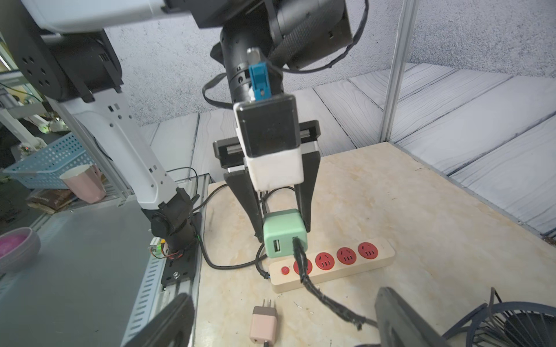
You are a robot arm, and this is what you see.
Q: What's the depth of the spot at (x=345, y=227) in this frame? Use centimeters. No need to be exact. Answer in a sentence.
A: The camera sees the spot at (x=345, y=227) at a depth of 47 cm.
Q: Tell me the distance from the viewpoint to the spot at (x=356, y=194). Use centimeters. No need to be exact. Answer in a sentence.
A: In this image, the depth of the spot at (x=356, y=194) is roughly 54 cm.
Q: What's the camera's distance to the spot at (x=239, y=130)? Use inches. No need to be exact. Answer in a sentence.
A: Along the camera's viewing axis, the spot at (x=239, y=130) is 5 in out.
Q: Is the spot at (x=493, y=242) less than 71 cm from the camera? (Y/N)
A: Y
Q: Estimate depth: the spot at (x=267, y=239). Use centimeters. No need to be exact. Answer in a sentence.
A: From the viewpoint of this photo, the spot at (x=267, y=239) is 18 cm away.
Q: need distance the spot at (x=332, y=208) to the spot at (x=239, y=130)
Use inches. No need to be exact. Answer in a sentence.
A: From the spot at (x=332, y=208) to the spot at (x=239, y=130) it is 17 in.
